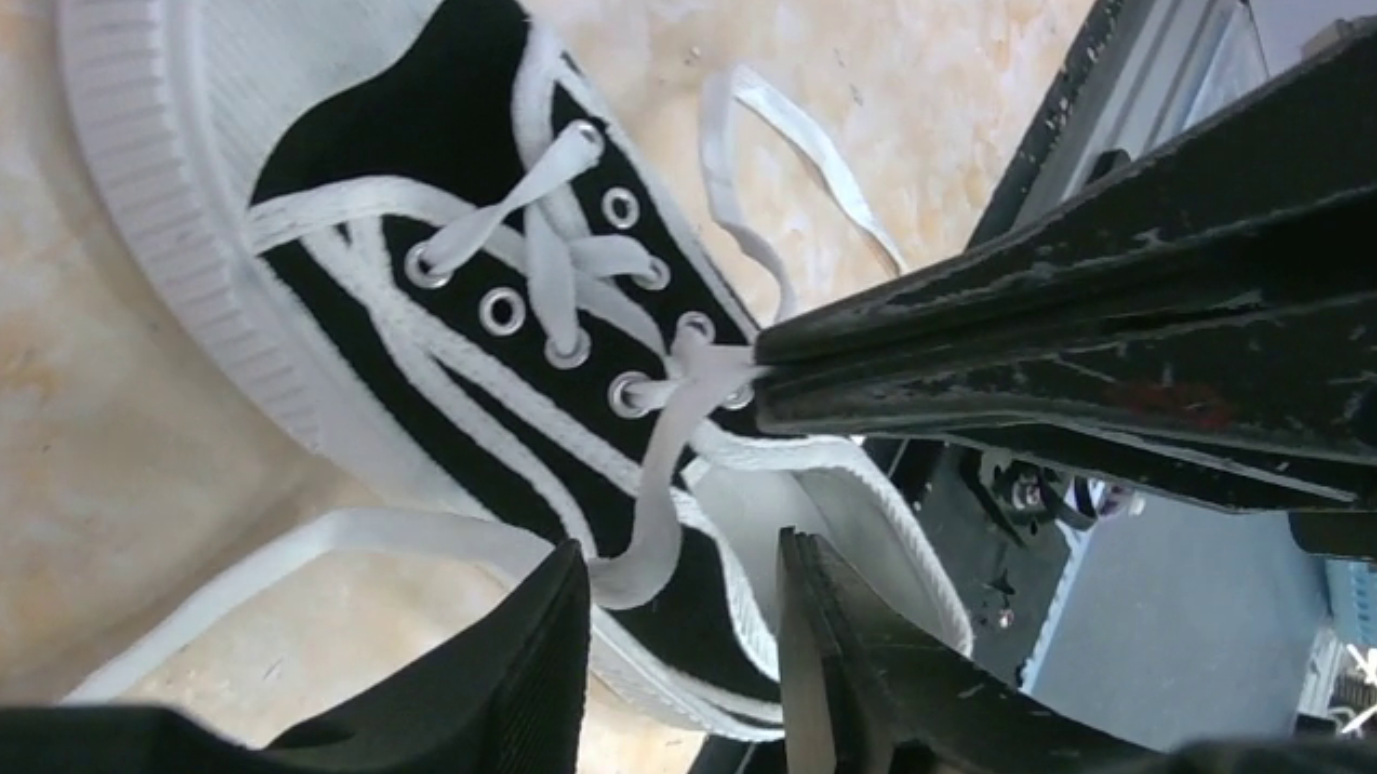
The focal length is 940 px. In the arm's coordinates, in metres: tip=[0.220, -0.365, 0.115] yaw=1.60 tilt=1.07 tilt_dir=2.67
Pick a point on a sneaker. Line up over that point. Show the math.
Sneaker: at (413, 243)
Where the gripper would land: (489, 529)
Gap right in the image ≈ -0.023 m
Gap up in the image ≈ 0.055 m
Image right, in the arm's axes = (cos(yaw), sin(yaw)) = (cos(1.60), sin(1.60)) = (-0.029, 1.000)
Image up, in the arm's axes = (-sin(yaw), cos(yaw)) = (-1.000, -0.029)
Move = gap right · image right + gap up · image up = -0.023 · (-0.029, 1.000) + 0.055 · (-1.000, -0.029) = (-0.054, -0.025) m
New position = tip + move = (0.220, -0.365) + (-0.054, -0.025) = (0.166, -0.390) m
Length of the move = √((-0.054)² + (-0.025)²) = 0.060 m
Lined up before the move (within 0.02 m)? 0.060 ≥ 0.02, so no
